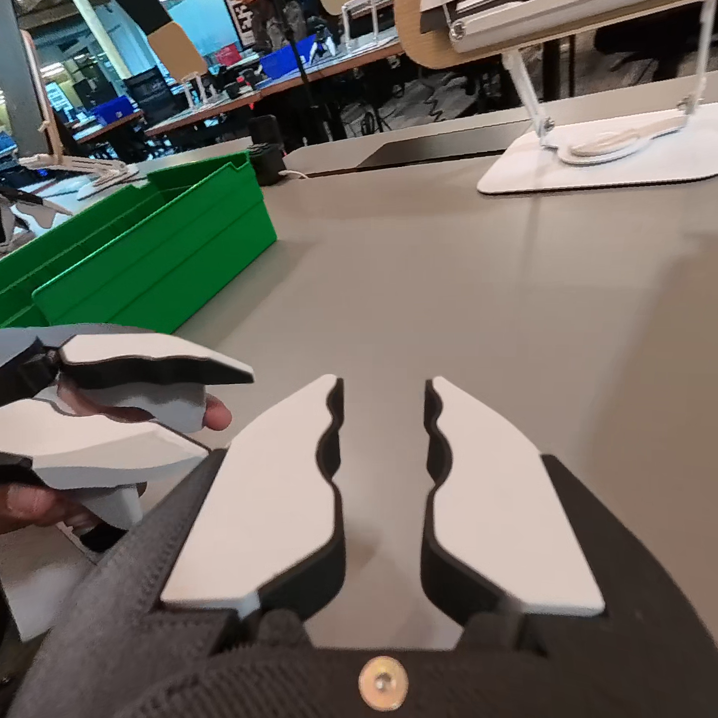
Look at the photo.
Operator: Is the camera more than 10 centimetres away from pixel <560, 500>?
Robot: No.
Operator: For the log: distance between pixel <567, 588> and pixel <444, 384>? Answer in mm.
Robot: 68 millimetres.
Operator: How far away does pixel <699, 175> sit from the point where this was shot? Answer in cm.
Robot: 34 centimetres.
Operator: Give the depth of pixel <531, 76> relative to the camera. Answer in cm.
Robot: 354 centimetres.
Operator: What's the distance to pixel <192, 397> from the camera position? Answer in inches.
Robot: 9 inches.
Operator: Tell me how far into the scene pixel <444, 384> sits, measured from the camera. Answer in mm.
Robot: 121 millimetres.
